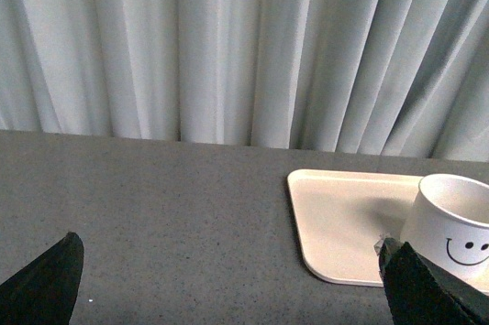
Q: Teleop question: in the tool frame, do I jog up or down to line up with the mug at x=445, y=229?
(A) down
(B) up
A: A
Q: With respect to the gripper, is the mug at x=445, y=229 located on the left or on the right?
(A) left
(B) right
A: B
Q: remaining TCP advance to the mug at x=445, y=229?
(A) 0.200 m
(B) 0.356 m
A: A
